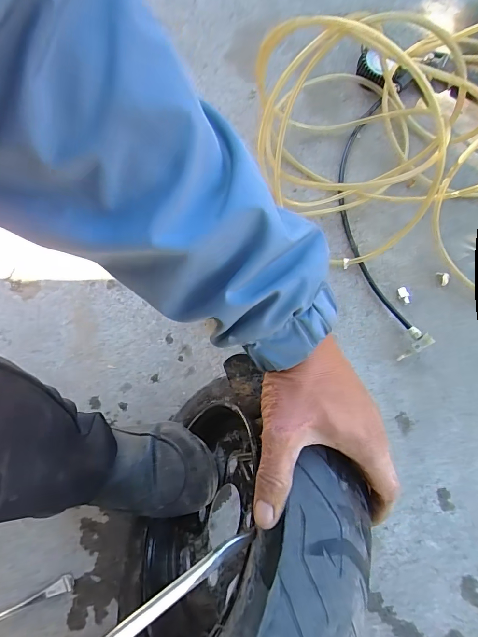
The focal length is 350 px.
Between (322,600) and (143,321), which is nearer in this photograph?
(322,600)

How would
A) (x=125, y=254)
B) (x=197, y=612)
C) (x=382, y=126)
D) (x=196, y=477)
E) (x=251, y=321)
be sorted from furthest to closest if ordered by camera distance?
(x=382, y=126) → (x=196, y=477) → (x=197, y=612) → (x=251, y=321) → (x=125, y=254)

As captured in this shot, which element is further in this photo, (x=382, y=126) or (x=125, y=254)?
(x=382, y=126)

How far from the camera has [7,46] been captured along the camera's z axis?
0.451 ft

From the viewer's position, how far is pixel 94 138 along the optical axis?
16.7cm

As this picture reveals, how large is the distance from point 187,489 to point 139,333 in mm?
251

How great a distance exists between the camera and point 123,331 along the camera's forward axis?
55.1cm

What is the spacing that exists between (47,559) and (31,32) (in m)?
0.588

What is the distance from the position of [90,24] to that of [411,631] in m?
0.679

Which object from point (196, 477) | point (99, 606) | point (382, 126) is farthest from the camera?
point (382, 126)

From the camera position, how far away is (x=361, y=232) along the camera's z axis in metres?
0.588

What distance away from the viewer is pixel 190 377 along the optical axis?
537 millimetres

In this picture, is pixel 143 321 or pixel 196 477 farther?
pixel 143 321

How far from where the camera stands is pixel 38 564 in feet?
1.578

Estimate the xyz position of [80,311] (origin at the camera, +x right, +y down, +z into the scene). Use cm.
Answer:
(-24.9, -1.0, 55.6)

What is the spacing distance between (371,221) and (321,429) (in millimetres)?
458

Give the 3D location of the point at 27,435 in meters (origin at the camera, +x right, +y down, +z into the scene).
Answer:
(-0.122, 0.067, 0.202)

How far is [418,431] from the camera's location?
51.3cm

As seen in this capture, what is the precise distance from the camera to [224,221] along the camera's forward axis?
185 millimetres

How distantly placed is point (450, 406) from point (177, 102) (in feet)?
1.776

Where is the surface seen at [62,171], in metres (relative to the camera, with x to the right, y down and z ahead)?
(-0.088, -0.073, 0.176)

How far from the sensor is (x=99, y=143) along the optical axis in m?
0.168

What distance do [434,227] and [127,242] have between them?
1.710ft
